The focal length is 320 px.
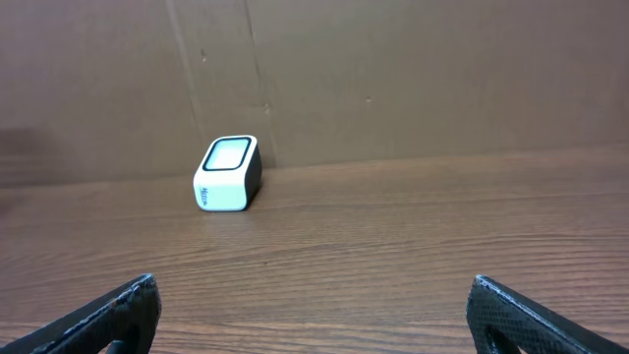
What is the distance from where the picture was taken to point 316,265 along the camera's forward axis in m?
0.376

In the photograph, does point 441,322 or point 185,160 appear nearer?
point 441,322

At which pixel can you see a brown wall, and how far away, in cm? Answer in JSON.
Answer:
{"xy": [393, 80], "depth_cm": 56.1}

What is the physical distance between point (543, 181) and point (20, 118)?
1.022 m

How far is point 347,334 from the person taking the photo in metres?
0.288

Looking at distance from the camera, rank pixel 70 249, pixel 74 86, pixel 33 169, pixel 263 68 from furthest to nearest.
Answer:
pixel 33 169 → pixel 74 86 → pixel 263 68 → pixel 70 249

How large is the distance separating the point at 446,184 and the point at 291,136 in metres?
0.297

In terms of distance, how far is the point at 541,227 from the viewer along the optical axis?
1.253 feet

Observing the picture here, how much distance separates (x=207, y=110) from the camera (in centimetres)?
63.0

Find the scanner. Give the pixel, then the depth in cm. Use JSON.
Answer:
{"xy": [227, 172], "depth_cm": 50.6}

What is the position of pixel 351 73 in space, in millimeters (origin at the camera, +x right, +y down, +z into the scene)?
(71, -181, 566)

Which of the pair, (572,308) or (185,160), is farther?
(185,160)

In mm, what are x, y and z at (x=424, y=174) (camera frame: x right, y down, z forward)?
(193, -1, 545)

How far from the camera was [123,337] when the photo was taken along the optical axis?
8.0 cm

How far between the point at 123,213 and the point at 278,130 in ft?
1.045

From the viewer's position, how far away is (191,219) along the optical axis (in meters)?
0.511

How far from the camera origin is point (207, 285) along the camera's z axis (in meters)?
0.369

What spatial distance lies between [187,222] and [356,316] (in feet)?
1.048

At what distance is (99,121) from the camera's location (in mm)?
671
